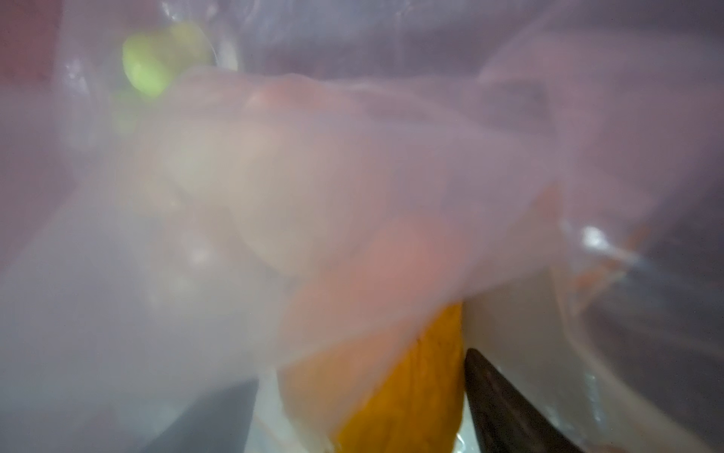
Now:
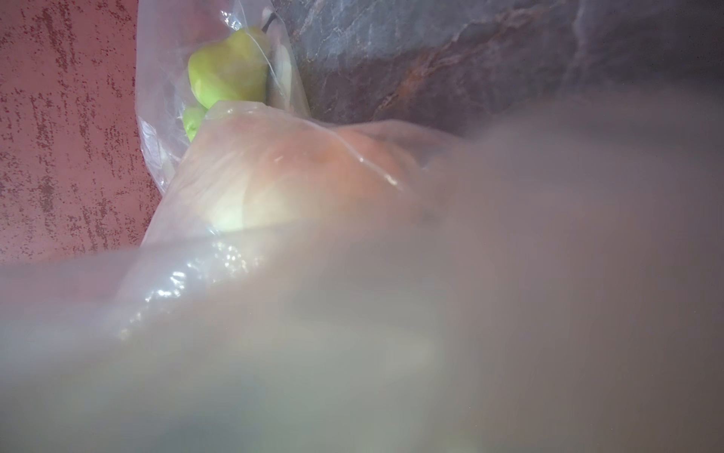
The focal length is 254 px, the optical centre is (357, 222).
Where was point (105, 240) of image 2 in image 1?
out of view
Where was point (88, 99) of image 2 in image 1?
out of view
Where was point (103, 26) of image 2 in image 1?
out of view
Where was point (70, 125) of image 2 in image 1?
out of view
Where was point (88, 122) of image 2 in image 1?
out of view
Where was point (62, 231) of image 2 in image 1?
out of view
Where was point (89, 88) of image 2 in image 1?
out of view
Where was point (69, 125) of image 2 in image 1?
out of view
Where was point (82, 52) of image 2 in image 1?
out of view
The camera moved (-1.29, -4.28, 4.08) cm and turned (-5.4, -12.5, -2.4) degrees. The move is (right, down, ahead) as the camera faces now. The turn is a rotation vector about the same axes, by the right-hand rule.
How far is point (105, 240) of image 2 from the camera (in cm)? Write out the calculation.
Same point in image 1: out of view, so can't triangulate
Depth: about 41.3 cm
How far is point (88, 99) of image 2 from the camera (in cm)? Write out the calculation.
Same point in image 1: out of view, so can't triangulate
Depth: about 36.8 cm
